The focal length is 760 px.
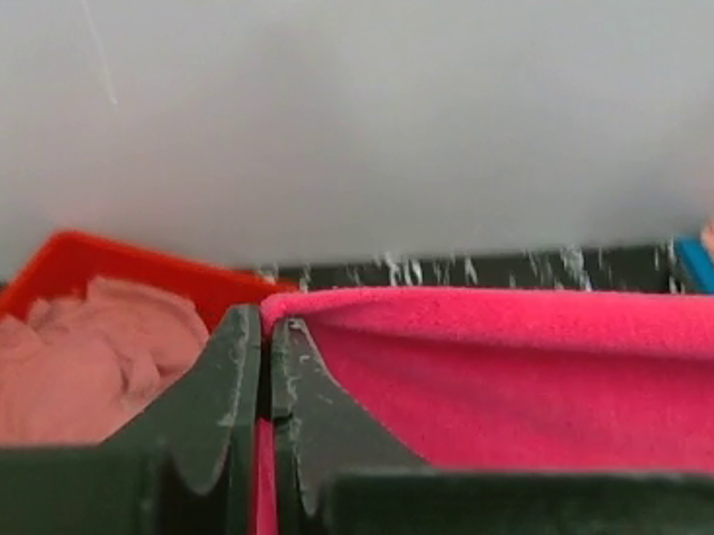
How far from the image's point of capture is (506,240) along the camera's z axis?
3.109 feet

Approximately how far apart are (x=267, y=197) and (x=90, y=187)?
0.626ft

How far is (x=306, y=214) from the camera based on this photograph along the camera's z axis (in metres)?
0.86

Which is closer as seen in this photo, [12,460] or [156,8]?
[12,460]

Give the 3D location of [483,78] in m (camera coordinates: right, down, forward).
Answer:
(0.126, -0.191, 0.775)

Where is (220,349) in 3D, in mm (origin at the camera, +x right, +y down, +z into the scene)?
(-21, 12, 115)

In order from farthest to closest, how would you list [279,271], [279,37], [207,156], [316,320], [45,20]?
1. [279,271]
2. [207,156]
3. [279,37]
4. [45,20]
5. [316,320]

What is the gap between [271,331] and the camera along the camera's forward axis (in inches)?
5.02

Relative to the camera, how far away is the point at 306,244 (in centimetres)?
89.2

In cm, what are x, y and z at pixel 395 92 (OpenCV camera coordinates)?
(3.8, -17.7, 76.6)

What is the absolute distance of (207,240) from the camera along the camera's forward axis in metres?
0.86

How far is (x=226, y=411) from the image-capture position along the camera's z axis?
91 millimetres

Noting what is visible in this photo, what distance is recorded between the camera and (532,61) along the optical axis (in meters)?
0.77

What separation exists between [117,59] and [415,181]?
350mm

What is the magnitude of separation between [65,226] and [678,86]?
67.7 cm

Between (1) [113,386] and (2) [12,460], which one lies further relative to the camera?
(1) [113,386]

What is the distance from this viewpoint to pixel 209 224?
84.5cm

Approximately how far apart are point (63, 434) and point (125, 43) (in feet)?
1.16

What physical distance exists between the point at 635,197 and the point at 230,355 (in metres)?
0.90

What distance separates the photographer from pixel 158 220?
827 millimetres

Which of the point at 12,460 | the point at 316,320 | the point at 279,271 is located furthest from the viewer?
the point at 279,271

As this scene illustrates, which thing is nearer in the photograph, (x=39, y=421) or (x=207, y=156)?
(x=39, y=421)

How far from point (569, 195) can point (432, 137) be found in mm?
200
